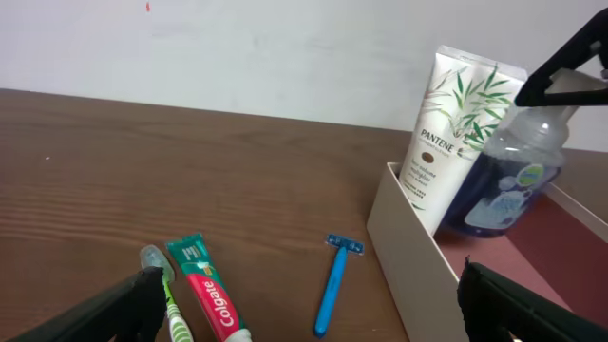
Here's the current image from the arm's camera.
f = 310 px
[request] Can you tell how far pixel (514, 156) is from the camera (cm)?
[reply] 25.5 centimetres
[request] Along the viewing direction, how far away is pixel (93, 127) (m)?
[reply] 0.473 metres
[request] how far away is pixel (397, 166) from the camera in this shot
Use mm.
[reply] 321 millimetres
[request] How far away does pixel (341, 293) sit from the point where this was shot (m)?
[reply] 0.287 metres
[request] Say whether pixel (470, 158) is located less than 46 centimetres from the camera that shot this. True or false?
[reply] true
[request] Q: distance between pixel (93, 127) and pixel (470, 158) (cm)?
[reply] 51.7 centimetres
